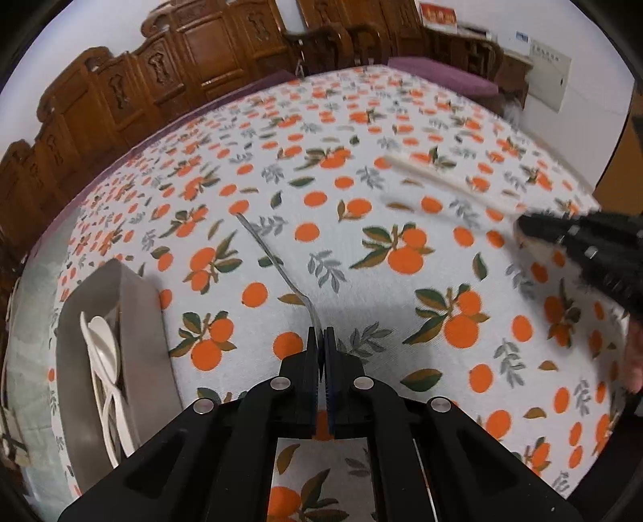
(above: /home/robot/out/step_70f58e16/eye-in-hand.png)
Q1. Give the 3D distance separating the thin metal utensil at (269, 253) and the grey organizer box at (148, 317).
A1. 11.5 cm

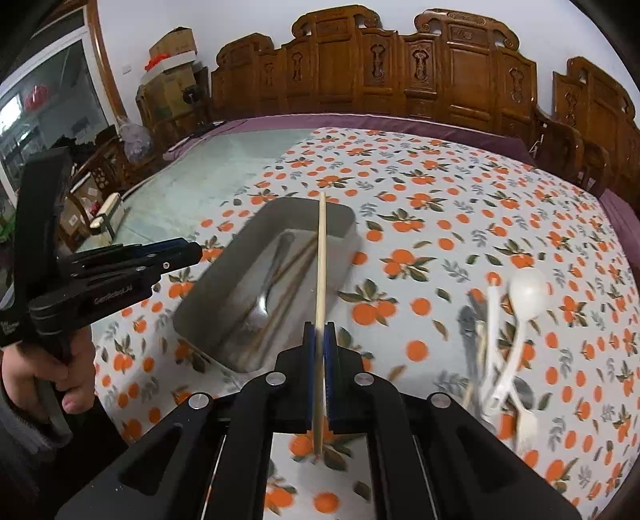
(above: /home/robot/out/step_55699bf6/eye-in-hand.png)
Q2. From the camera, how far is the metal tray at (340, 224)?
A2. 29.3 cm

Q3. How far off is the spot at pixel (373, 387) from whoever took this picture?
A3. 7.4 cm

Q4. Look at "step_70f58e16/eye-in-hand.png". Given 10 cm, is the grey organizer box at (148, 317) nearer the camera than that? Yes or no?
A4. no

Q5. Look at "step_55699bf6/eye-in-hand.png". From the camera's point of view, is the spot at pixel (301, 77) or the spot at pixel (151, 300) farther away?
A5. the spot at pixel (301, 77)

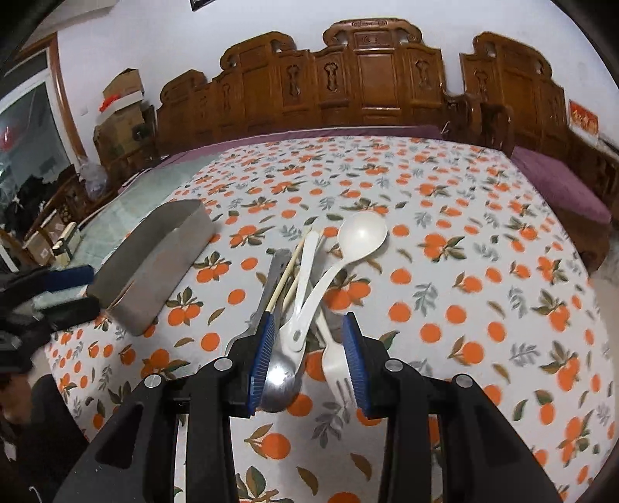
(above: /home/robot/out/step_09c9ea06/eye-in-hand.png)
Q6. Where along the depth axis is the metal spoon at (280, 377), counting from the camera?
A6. 16.3 cm

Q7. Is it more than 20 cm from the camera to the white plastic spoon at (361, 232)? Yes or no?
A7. yes

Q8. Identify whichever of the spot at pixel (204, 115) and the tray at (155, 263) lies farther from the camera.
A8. the spot at pixel (204, 115)

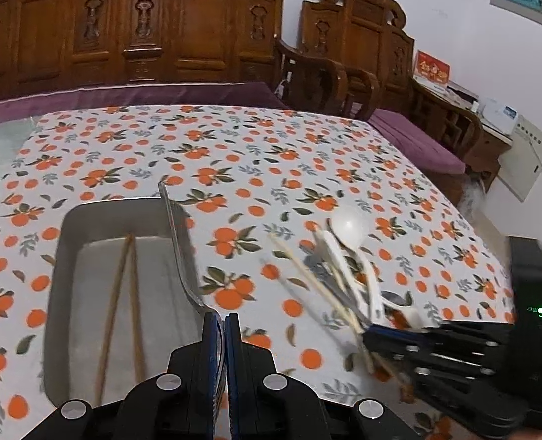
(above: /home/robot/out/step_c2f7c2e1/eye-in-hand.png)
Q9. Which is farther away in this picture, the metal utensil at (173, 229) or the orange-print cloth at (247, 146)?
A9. the orange-print cloth

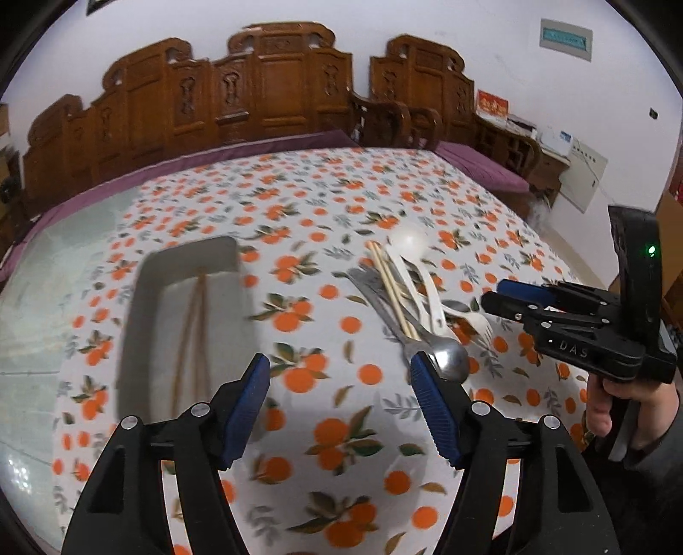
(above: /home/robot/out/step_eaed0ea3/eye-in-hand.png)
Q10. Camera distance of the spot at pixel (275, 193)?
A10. 44.5 cm

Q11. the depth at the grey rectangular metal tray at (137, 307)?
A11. 20.6 cm

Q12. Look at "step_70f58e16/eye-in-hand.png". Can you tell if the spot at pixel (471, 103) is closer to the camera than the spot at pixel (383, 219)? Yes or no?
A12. no

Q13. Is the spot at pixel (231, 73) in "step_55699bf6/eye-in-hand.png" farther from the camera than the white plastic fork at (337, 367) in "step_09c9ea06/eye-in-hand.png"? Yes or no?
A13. yes

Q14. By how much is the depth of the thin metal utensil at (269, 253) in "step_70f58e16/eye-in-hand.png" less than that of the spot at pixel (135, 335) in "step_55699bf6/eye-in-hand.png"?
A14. 6.2 cm

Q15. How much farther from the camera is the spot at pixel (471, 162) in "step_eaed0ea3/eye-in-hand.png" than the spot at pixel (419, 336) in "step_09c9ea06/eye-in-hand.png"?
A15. 81.6 cm

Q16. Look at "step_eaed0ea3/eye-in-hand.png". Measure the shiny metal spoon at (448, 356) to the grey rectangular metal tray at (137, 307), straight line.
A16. 31.2 cm

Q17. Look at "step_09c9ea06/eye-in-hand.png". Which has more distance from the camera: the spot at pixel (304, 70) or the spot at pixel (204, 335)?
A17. the spot at pixel (304, 70)

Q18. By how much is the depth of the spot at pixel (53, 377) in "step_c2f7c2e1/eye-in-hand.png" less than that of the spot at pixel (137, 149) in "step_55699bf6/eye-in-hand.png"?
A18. 111.8 cm

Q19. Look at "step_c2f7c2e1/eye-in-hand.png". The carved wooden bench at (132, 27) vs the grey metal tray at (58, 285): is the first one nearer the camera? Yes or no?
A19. no

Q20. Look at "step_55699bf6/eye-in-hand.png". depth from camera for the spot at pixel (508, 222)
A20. 29.2 cm

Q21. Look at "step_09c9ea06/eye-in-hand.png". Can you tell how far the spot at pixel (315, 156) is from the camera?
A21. 50.3 cm

